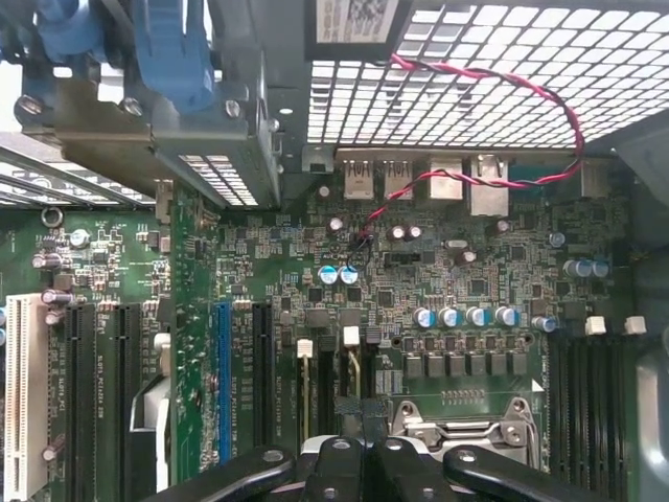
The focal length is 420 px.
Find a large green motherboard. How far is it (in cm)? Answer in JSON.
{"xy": [289, 335], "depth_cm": 19.3}
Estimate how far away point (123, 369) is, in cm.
18.4
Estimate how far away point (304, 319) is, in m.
0.196
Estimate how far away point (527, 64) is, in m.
0.097
